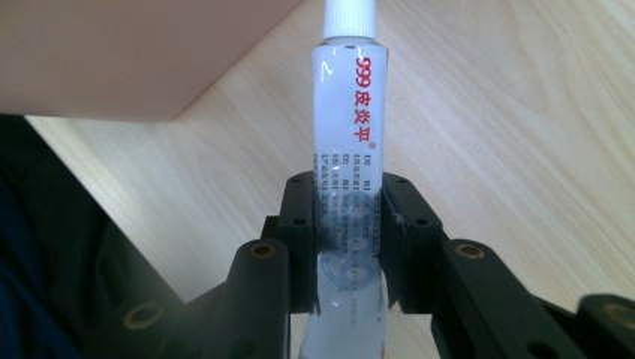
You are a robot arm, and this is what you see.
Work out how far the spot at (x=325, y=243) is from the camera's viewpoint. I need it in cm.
9.5 cm
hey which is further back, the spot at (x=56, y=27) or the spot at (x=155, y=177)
the spot at (x=155, y=177)
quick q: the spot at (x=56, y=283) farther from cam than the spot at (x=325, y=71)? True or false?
true
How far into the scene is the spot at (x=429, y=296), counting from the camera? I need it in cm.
7.8 cm
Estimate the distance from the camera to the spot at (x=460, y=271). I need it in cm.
6.4 cm
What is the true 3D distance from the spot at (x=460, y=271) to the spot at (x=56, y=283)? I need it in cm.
32.4 cm
